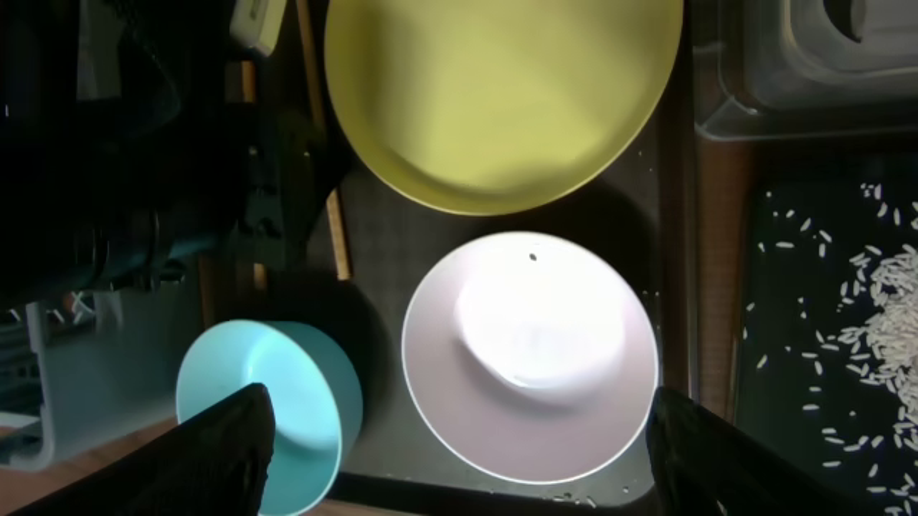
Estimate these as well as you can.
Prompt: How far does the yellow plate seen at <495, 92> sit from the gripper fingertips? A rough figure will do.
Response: 0.20m.

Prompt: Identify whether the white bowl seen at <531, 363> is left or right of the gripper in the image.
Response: Right.

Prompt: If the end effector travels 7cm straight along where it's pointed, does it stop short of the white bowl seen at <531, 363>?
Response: Yep.

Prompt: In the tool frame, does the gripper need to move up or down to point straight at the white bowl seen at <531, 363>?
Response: Down.

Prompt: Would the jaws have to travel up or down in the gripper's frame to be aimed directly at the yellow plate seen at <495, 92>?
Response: Up.

